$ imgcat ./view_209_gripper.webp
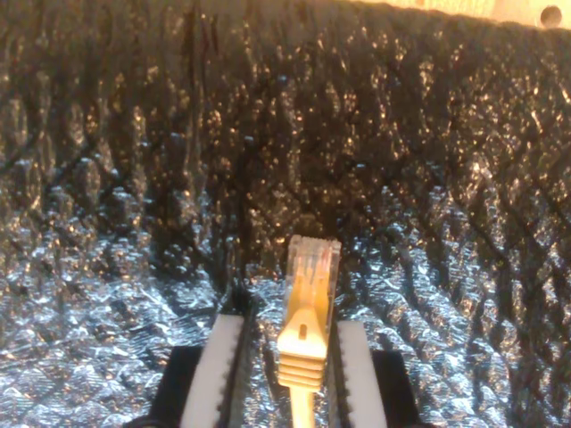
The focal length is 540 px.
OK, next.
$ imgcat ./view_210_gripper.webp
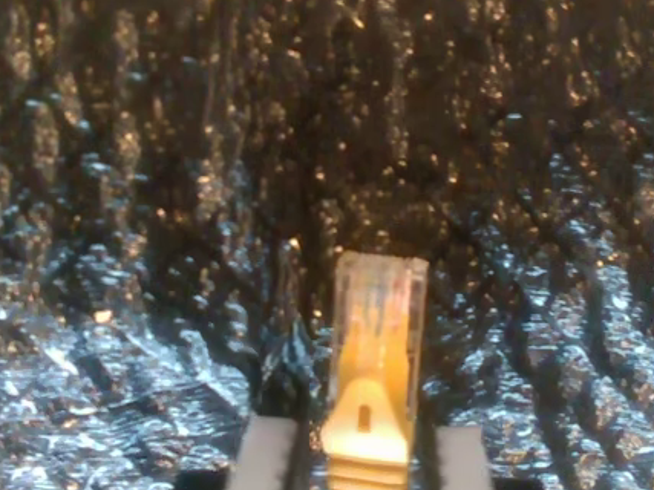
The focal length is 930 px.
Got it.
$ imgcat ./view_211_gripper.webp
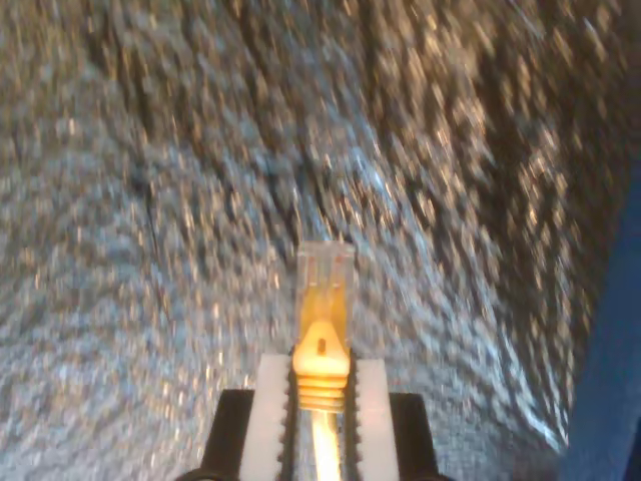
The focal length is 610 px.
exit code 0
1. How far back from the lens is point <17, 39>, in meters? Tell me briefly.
Close to 0.204 m.
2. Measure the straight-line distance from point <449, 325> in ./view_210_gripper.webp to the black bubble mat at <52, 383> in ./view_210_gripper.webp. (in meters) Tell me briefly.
Around 0.060 m.
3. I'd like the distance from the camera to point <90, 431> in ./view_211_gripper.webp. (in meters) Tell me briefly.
Point <90, 431> in ./view_211_gripper.webp sits about 0.282 m away.
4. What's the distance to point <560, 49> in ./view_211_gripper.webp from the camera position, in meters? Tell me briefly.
Depth: 0.230 m.
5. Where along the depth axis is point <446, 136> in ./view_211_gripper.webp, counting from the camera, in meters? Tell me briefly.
About 0.239 m from the camera.
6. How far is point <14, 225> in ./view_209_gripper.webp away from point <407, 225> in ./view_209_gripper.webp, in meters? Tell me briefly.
approx 0.096 m
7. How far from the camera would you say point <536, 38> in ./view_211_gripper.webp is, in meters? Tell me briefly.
0.227 m, roughly.
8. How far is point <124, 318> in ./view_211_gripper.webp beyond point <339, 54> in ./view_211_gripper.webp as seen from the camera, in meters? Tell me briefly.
Looks like 0.036 m.
